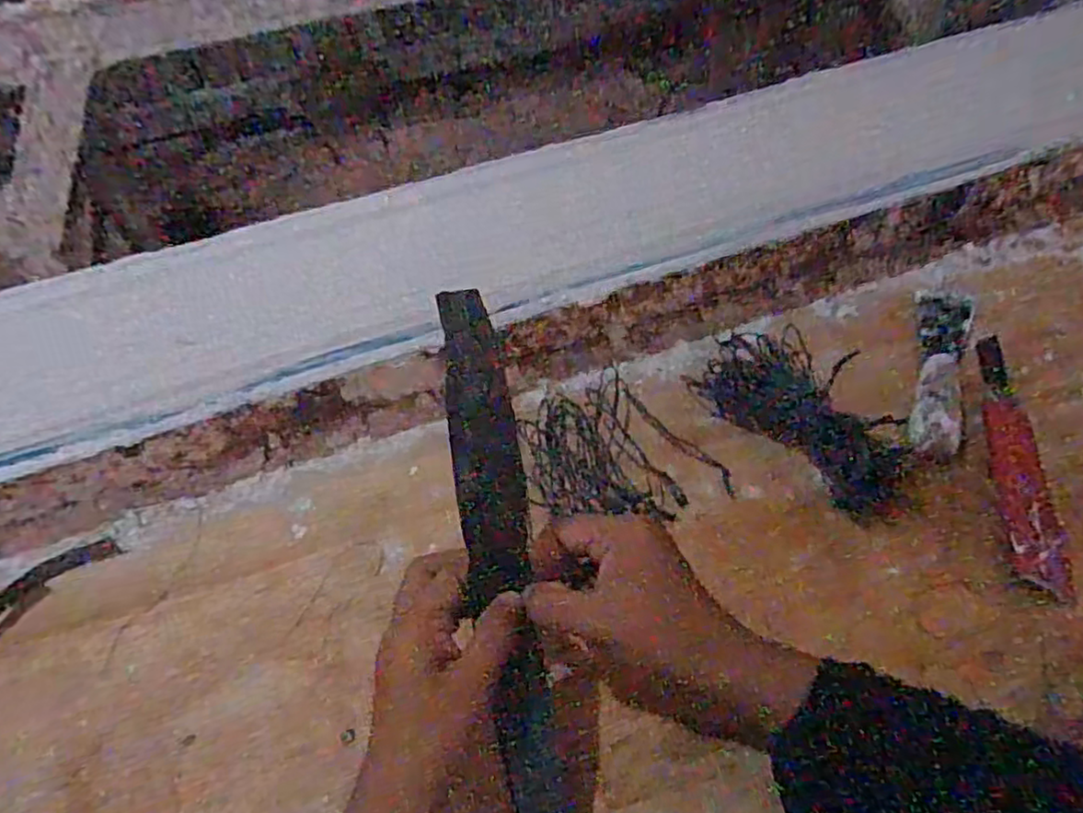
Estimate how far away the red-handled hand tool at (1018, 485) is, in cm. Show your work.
Edge pixels: (986, 336), (1052, 599)
Actual span across the view ~ 17.6 cm
Span in pixels = sqrt((1052 - 986)**2 + (599 - 336)**2) = 271 px
Focal length ~ 670 px
Depth = focal length * actual span / span in pixels = 670 * 17.6 / 271 = 43.5 cm
